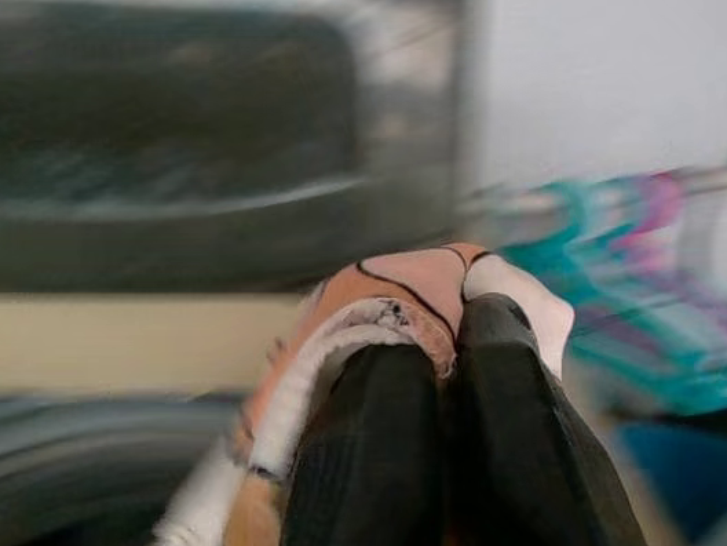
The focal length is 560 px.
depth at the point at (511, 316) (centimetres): 8.0
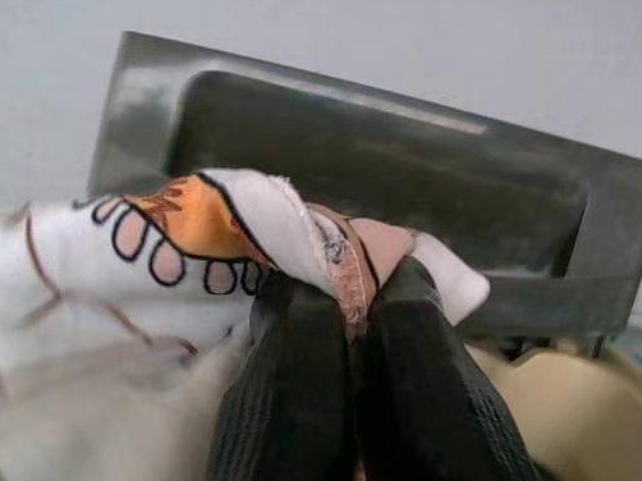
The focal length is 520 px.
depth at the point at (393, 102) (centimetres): 38.7
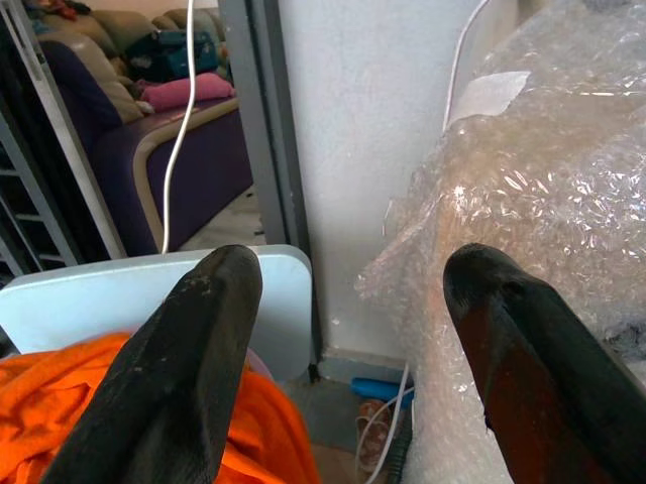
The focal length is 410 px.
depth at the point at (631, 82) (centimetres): 16.2
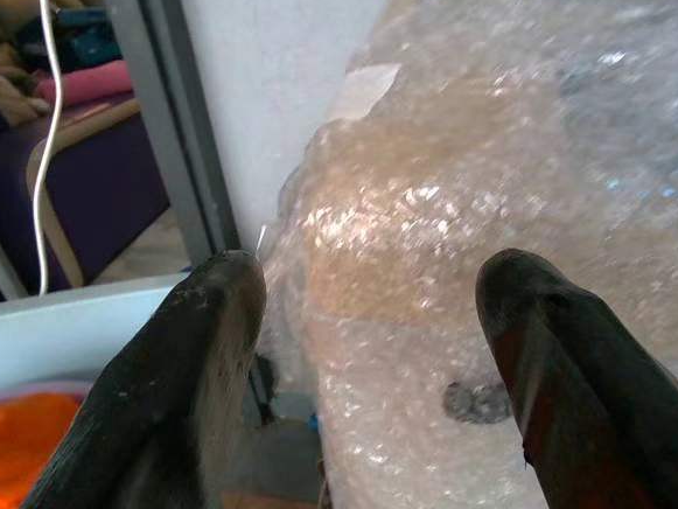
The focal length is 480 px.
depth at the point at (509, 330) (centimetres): 8.8
